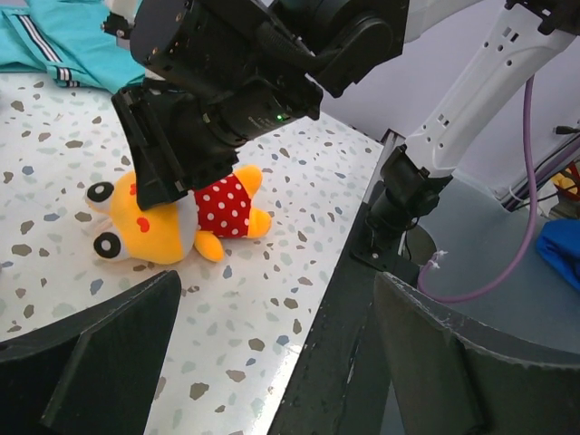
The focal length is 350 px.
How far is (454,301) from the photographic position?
1.726 ft

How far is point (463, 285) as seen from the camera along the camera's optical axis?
1.855 ft

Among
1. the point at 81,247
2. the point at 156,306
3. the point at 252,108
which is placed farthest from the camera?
the point at 81,247

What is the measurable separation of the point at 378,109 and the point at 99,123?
546 mm

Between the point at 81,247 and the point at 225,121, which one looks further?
the point at 81,247

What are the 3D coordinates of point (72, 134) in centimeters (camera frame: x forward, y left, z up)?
(49.6, 31.8, 12.2)

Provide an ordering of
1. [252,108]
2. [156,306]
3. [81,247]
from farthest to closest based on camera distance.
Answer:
1. [81,247]
2. [252,108]
3. [156,306]

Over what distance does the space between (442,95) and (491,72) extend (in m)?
0.37

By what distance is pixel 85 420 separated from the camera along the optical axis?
0.261ft

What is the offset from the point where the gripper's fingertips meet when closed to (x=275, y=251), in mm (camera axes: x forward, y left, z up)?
(341, 19, -19)

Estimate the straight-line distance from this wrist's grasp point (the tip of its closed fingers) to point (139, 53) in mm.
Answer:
149

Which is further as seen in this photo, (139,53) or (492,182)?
(492,182)

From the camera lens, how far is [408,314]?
0.343 feet

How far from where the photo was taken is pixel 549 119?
0.65 m

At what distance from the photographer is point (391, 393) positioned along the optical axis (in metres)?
0.41

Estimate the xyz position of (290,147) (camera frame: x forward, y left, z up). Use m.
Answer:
(0.648, 0.010, 0.134)

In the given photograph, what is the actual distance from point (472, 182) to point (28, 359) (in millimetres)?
836

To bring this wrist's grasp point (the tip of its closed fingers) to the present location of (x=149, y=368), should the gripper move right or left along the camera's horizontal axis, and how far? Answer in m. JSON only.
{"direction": "left", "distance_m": 0.040}

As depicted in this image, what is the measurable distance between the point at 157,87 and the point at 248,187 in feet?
0.63

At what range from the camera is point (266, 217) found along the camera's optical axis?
1.538 feet

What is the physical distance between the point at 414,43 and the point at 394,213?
0.36 metres

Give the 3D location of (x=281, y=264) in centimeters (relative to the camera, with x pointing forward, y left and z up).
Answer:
(48.0, 2.0, -5.9)

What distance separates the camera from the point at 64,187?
0.44 m

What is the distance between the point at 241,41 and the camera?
20.9 cm

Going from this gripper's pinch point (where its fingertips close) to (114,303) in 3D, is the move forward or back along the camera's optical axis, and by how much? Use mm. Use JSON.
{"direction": "back", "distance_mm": 46}

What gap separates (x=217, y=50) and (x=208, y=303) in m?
0.29

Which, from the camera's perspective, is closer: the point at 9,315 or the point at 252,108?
the point at 252,108
